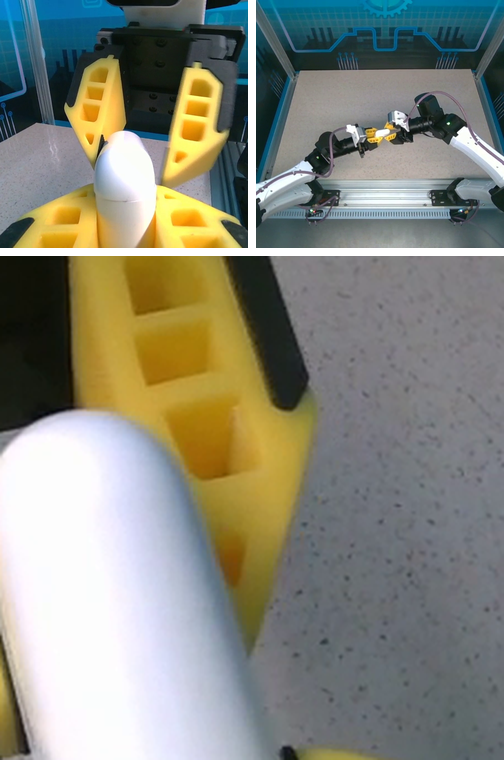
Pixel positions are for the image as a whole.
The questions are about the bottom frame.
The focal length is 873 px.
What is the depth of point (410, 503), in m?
0.464
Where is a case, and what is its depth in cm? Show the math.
Pixel: (122, 638)
Endpoints: (32, 740), (247, 677)
Span in pixels = sqrt((247 - 32)**2 + (740 - 677)**2) = 224 px
True span ~ 2.2 cm
Distance from the camera = focal length * true span / span in pixels = 873 * 2.2 / 224 = 8.6 cm
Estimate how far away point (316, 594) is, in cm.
42.8
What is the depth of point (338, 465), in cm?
47.9
